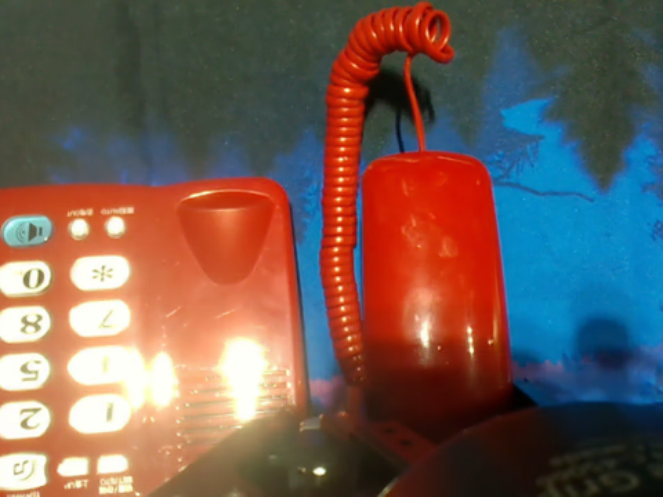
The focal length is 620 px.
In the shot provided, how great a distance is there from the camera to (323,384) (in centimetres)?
28.9

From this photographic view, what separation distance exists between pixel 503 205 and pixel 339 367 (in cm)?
10.8

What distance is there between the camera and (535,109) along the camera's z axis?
11.62 inches

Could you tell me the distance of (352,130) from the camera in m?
0.265

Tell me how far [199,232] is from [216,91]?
0.233 feet

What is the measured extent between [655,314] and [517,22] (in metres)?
0.152

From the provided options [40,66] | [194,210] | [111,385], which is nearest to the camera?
[111,385]

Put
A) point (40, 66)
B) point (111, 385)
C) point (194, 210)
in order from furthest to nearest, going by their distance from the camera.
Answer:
point (40, 66) → point (194, 210) → point (111, 385)

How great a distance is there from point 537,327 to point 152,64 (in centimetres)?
21.7

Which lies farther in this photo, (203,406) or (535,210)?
(535,210)

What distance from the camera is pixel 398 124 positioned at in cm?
29.3

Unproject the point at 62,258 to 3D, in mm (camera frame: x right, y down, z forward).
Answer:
(-110, 4, 257)

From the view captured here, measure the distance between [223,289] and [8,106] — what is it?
135 millimetres

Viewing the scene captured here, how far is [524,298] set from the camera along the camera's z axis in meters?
0.293

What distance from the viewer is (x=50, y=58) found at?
290 millimetres

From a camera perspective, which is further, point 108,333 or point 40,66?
point 40,66

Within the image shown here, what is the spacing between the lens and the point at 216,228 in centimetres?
26.7

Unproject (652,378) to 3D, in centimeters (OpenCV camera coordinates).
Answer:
(15.1, 6.1, 29.4)

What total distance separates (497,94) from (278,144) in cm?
10.6

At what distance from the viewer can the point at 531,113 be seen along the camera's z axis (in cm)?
29.5

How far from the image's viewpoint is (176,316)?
10.05 inches

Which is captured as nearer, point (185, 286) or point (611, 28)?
point (185, 286)

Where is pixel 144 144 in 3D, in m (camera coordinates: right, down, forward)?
(-0.087, -0.048, 0.289)
